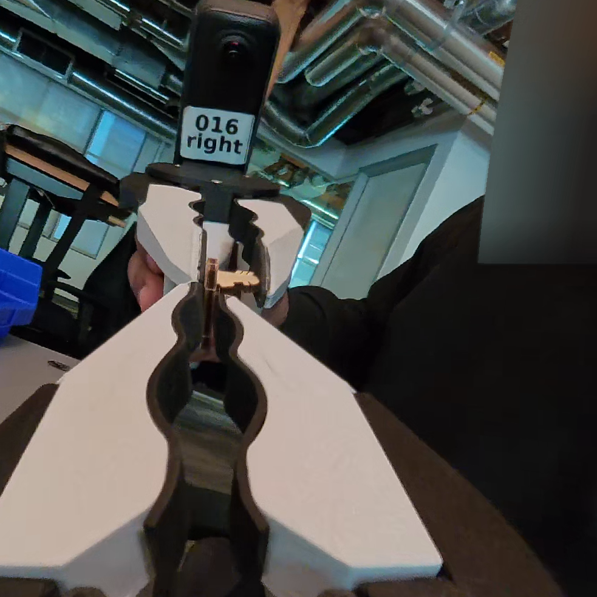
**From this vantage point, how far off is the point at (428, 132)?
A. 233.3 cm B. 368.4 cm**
B.

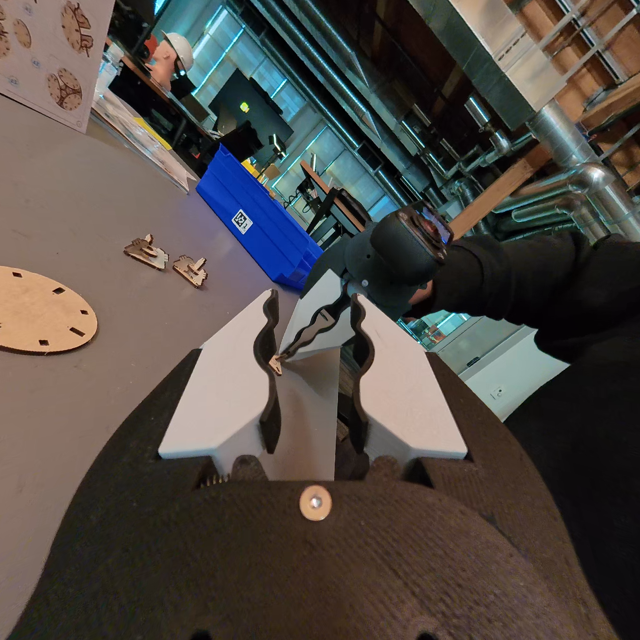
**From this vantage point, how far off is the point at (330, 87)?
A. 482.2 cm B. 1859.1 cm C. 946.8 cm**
A.

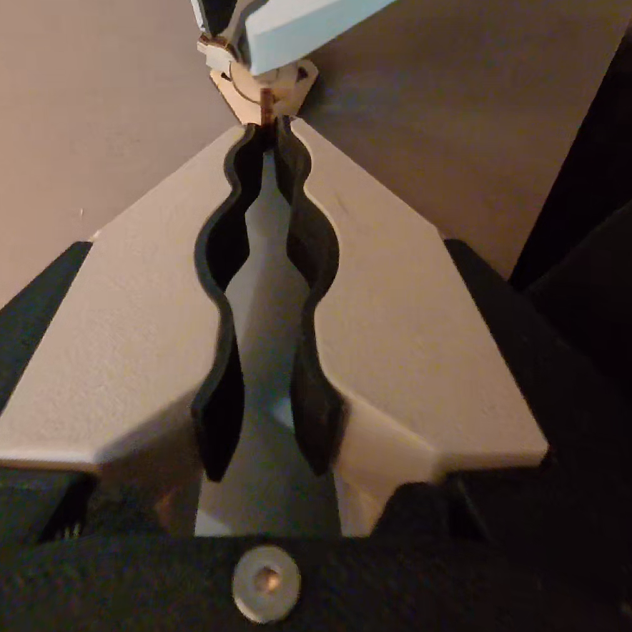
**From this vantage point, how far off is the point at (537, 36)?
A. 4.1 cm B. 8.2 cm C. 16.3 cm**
C.

